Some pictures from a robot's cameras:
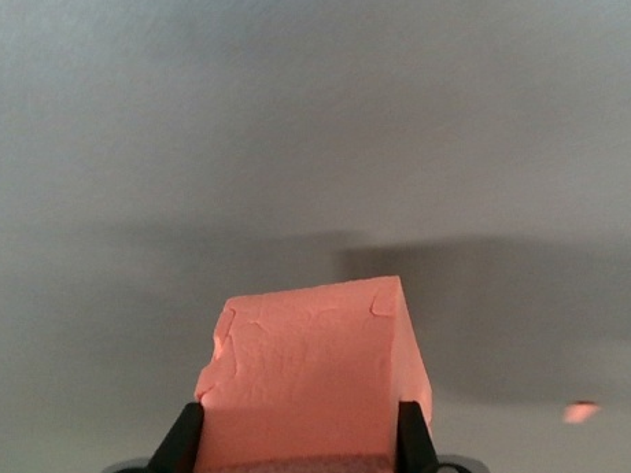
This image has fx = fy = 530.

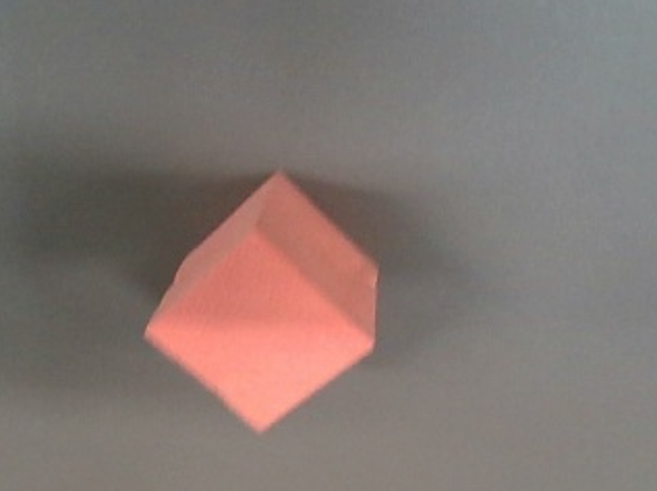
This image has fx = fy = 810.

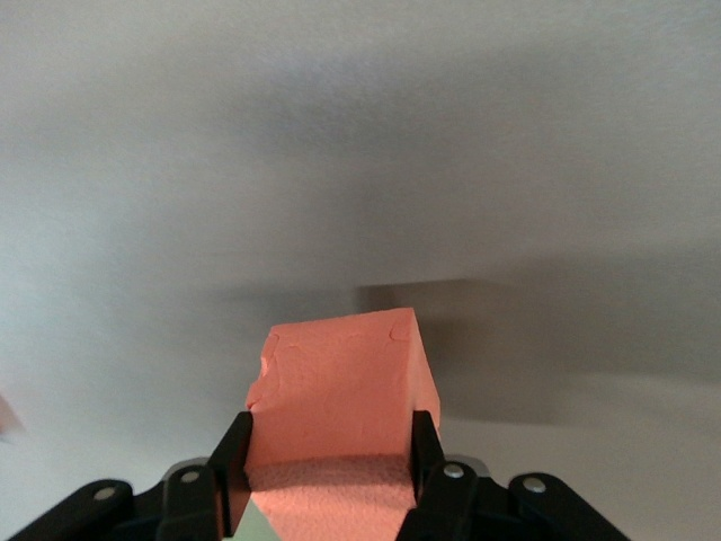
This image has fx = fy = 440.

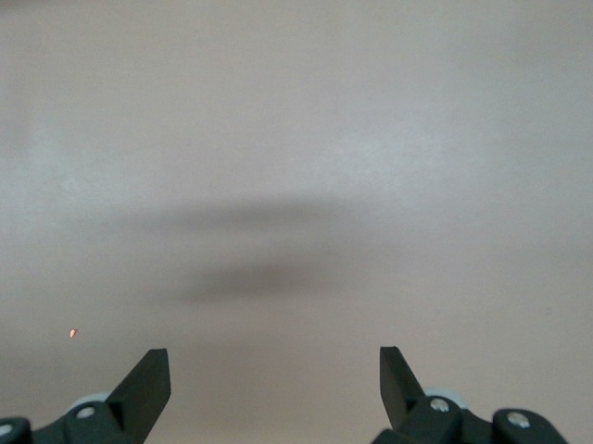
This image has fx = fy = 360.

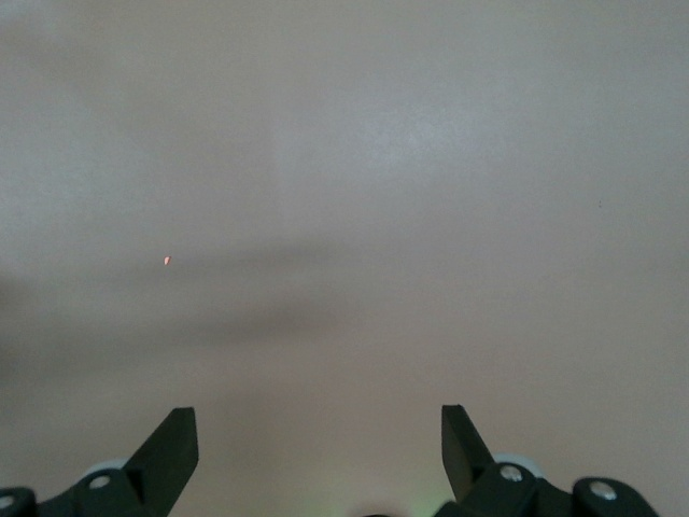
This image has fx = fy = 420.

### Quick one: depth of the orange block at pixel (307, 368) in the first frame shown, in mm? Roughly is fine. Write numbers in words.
one hundred forty-nine millimetres

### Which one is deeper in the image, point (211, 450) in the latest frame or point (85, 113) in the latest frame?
point (211, 450) in the latest frame

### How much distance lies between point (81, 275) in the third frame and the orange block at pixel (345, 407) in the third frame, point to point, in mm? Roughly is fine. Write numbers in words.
two hundred forty-five millimetres

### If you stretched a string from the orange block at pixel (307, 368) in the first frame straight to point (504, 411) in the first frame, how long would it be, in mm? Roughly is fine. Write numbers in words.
one hundred twenty-five millimetres

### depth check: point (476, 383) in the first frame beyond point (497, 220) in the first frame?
yes

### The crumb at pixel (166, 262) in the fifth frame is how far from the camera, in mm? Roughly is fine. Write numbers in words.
six hundred thirty-one millimetres

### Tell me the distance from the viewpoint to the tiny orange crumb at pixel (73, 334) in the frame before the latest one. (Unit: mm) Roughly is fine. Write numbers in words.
five hundred twenty-two millimetres

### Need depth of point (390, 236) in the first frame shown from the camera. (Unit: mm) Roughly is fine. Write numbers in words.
two hundred nine millimetres

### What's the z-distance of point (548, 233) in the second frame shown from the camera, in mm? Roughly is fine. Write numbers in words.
three hundred twenty-seven millimetres

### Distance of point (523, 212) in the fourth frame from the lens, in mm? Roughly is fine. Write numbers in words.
four hundred fifty millimetres

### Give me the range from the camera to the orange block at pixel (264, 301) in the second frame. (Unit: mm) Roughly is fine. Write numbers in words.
two hundred seventy-seven millimetres

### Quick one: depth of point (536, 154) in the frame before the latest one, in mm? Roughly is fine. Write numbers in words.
four hundred forty-one millimetres

